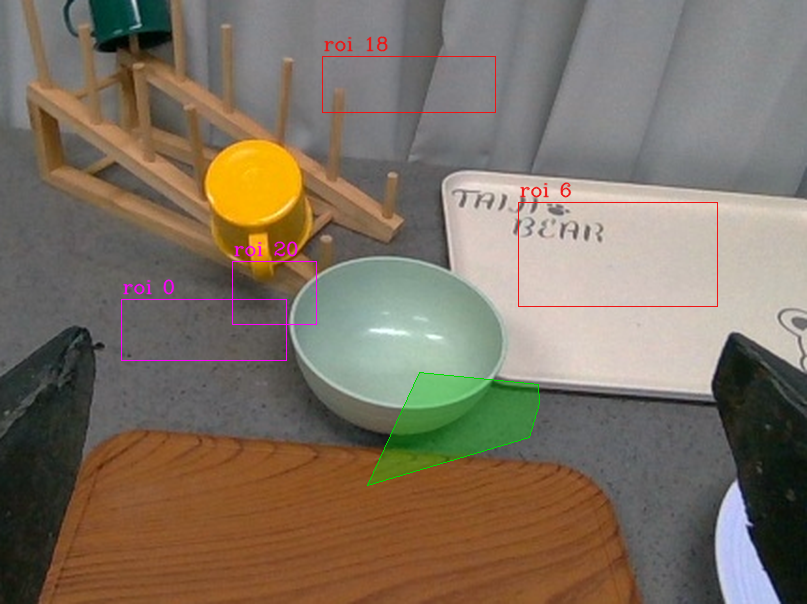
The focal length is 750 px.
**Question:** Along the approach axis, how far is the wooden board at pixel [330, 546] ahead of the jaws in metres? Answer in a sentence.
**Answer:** The along-axis distance from the fingertips to the wooden board at pixel [330, 546] works out to 0.172 m.

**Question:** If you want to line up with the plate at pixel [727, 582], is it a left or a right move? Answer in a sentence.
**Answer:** To reach the plate at pixel [727, 582], the hand has to go right.

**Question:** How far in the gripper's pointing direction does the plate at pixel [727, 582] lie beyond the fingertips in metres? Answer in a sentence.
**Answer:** The approach-axis offset between the TCP and the plate at pixel [727, 582] is 0.147 m.

